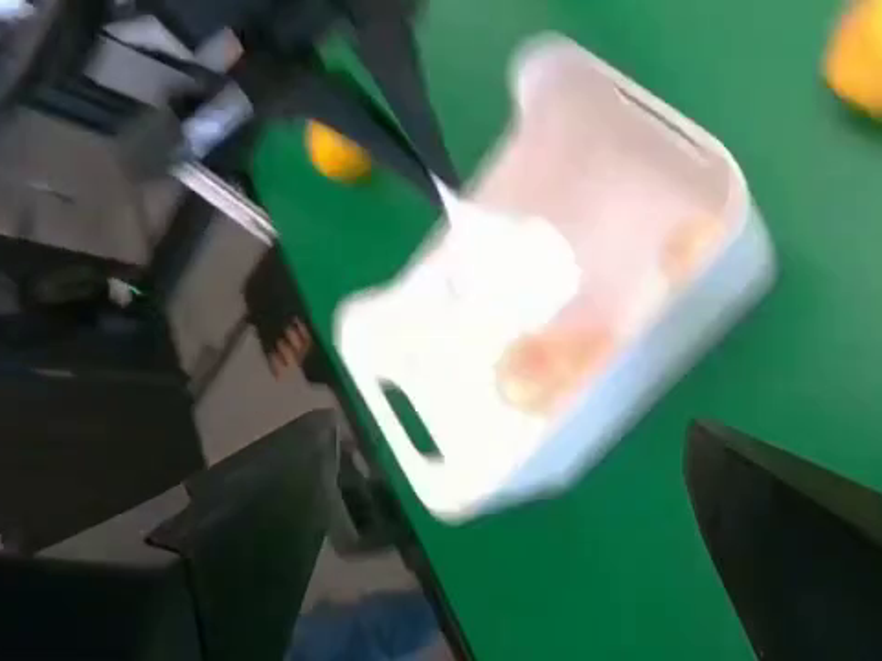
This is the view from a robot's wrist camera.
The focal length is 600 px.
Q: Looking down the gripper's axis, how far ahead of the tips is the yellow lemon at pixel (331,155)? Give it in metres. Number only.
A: 0.381
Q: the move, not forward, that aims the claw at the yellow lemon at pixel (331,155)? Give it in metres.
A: 0.112 left, 0.023 up
